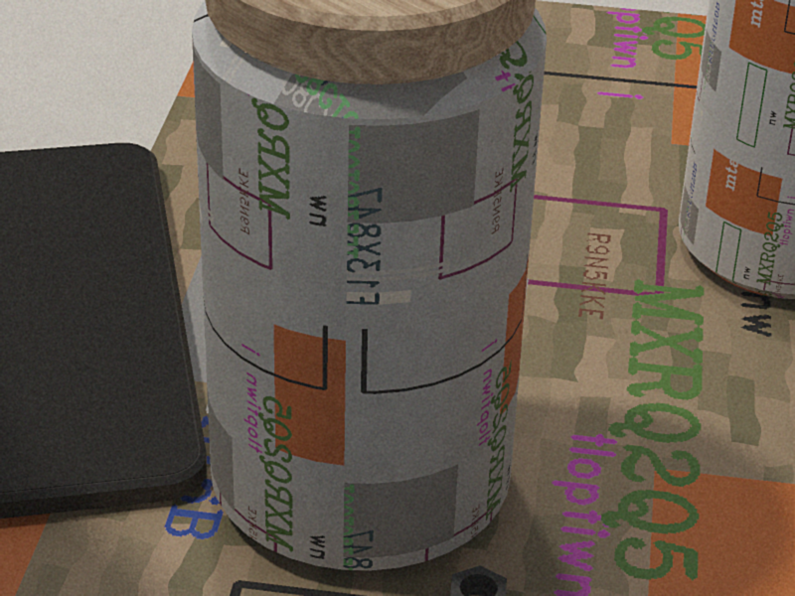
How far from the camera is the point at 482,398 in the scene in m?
0.428

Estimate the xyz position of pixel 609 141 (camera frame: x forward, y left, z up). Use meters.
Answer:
(0.614, -0.069, 0.051)

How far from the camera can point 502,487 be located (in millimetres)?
459

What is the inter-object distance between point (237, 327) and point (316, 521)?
0.052 m

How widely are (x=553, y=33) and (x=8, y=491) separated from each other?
29.6cm

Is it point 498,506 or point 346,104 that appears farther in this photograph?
point 498,506

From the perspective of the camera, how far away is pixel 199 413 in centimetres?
48.8

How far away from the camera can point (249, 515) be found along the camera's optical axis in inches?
17.64

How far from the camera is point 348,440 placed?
42.0 cm

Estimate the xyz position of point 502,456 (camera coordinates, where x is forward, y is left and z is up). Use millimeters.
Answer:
(451, -25, -38)

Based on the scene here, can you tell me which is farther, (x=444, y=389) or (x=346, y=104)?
(x=444, y=389)

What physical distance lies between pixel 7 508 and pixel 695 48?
31.9cm

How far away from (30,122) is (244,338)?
0.226 metres

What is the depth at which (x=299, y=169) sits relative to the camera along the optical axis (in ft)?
1.250

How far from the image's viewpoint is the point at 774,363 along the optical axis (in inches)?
20.55

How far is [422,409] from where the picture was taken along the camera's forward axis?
16.47 inches

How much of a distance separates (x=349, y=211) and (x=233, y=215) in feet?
0.097

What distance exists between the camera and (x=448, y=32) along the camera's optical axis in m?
0.367

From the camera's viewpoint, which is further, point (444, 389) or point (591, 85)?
point (591, 85)

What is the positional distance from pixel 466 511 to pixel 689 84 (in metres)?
0.248

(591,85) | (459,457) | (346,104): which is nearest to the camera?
(346,104)

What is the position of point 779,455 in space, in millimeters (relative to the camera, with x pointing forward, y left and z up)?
(491, -99, -41)

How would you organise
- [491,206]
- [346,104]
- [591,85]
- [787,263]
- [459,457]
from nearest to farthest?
[346,104], [491,206], [459,457], [787,263], [591,85]
